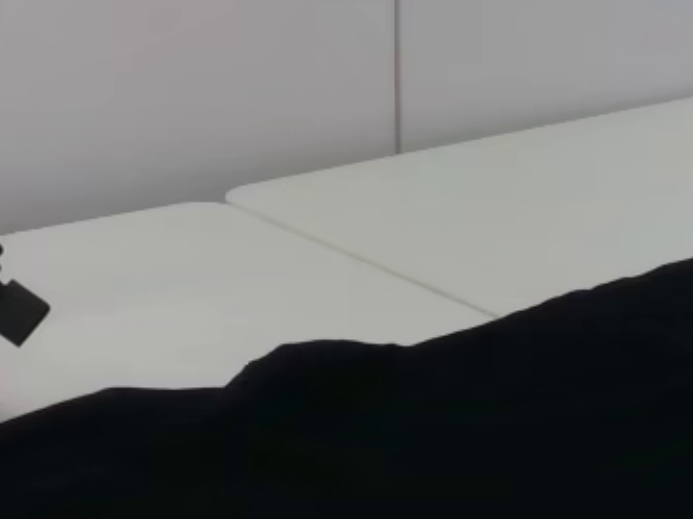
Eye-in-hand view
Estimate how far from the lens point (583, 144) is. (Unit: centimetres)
97.9
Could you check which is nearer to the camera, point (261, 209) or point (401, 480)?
point (401, 480)
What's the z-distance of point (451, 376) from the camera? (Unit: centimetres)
55.6
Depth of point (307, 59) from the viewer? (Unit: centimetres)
91.2
